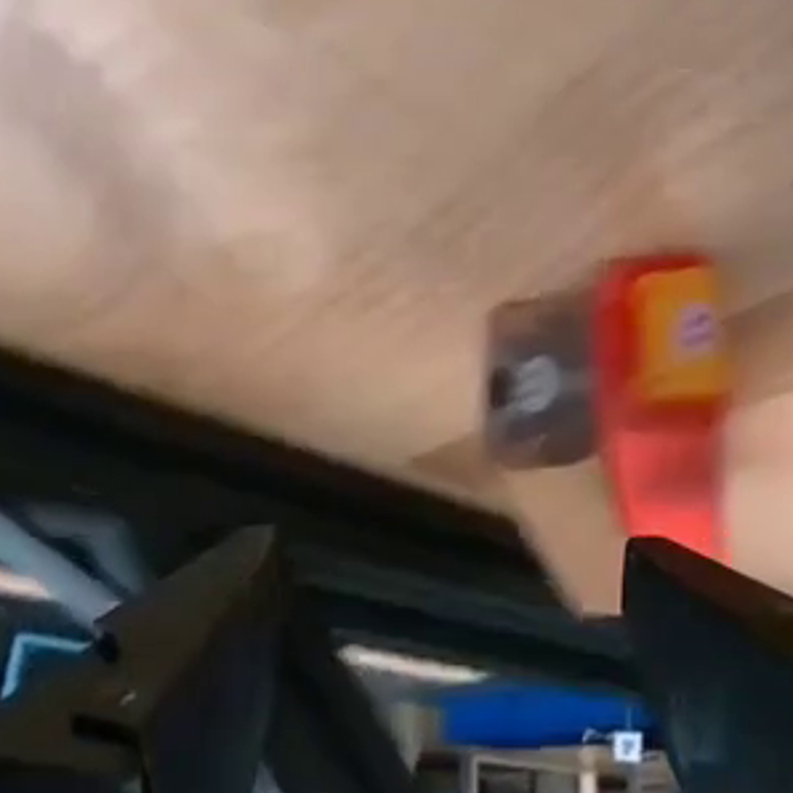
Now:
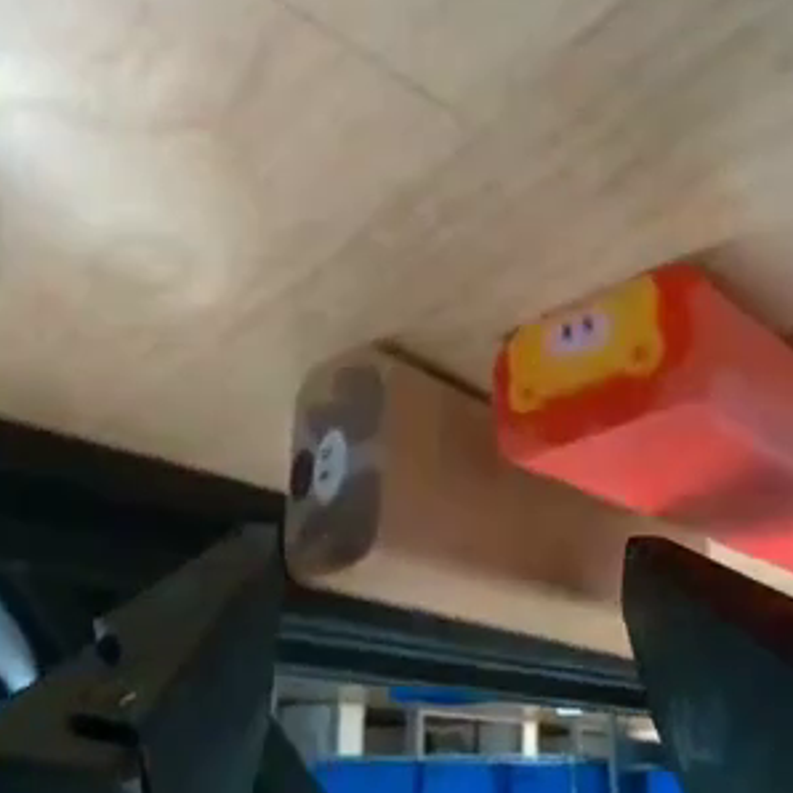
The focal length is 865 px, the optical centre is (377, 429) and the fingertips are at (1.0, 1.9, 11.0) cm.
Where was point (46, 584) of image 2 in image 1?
[164, 523]
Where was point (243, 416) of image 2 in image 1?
[314, 387]
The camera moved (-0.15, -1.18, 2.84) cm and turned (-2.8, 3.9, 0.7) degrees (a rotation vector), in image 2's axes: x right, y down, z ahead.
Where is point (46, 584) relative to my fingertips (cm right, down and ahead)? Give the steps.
Same point in image 1: (164, 523)
Lens distortion: small
Corrected for the turn = (164, 523) rotated by (2.8, -3.9, -0.7) degrees = (102, 485)
Parallax in y = 485 - 584 = -99 px
Pixels from centre = 485 - 429 = 56 px
Depth = (focal length × move down - pixels from centre × move ahead) / parallax = (865 × (-1.18) - 56 × 2.84) / (-99) = (-1020.7 - 159.04) / (-99) = -1179.74 / (-99) = 11.9 cm
Right of the camera = (x - centre x) × depth / focal length = (46 - 377) × 11.9 / 865 = -4.6 cm
Down from the camera = (y - centre y) × depth / focal length = (584 - 429) × 11.9 / 865 = 2.1 cm
Offset = (right, down, depth) - fingertips = (-4.6, 2.1, 11.9) - (1.0, 1.9, 11.0) = (-5.6, 0.2, 0.9) cm
Between the fingers? no
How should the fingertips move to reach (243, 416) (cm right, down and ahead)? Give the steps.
Same point in image 1: (314, 387)
Lens distortion: small
Corrected for the turn = (314, 387) rotated by (2.8, -3.9, -0.7) degrees = (253, 345)
Parallax in y = 345 - 416 = -71 px
Pixels from centre = 345 - 429 = -84 px
Depth = (focal length × move down - pixels from centre × move ahead) / parallax = (865 × (-1.18) - (-84) × 2.84) / (-71) = (-1020.7 - (-238.56)) / (-71) = -782.14 / (-71) = 11.0 cm
Right of the camera = (x - centre x) × depth / focal length = (243 - 377) × 11.0 / 865 = -1.7 cm
Down from the camera = (y - centre y) × depth / focal length = (416 - 429) × 11.0 / 865 = -0.2 cm
Offset = (right, down, depth) - fingertips = (-1.7, -0.2, 11.0) - (1.0, 1.9, 11.0) = (-2.7, -2.1, 0.0) cm
Between the fingers? no
